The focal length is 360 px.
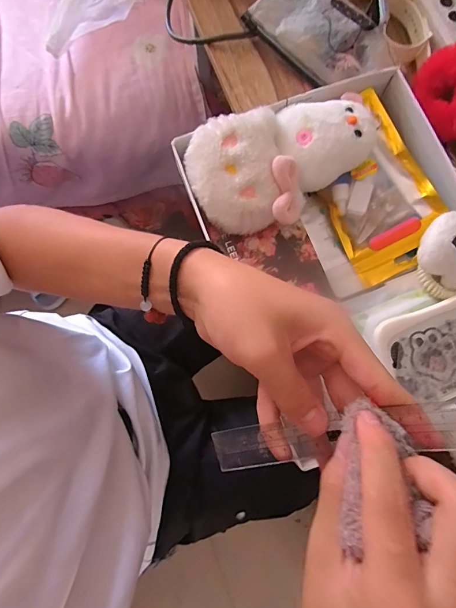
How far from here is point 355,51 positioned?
37.1 cm

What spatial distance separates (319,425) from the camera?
20.7 centimetres

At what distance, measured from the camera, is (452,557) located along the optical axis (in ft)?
0.491

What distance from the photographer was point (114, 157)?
2.122 feet

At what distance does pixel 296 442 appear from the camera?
221mm

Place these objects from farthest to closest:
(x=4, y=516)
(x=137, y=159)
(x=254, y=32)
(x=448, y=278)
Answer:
(x=137, y=159) → (x=254, y=32) → (x=448, y=278) → (x=4, y=516)

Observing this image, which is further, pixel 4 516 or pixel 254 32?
pixel 254 32

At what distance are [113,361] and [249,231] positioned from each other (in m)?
0.247

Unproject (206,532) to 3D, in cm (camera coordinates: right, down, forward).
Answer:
(-3.0, 32.4, 51.6)

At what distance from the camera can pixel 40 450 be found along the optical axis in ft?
0.870

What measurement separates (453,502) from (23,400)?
281mm

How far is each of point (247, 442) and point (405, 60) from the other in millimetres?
427

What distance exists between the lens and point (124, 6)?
0.564 m

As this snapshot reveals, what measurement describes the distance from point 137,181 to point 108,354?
407mm

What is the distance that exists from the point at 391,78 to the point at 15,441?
17.76 inches

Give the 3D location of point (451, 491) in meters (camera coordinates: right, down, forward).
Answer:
(0.099, 0.083, 0.160)

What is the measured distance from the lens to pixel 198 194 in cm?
31.4

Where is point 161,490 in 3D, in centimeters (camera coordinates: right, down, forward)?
(-8.2, 23.1, 45.2)

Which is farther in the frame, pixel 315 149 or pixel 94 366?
pixel 94 366

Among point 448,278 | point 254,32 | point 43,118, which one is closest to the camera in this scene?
point 448,278

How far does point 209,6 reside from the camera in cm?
41.8

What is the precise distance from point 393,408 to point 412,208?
228mm

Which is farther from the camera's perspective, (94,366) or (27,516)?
(94,366)
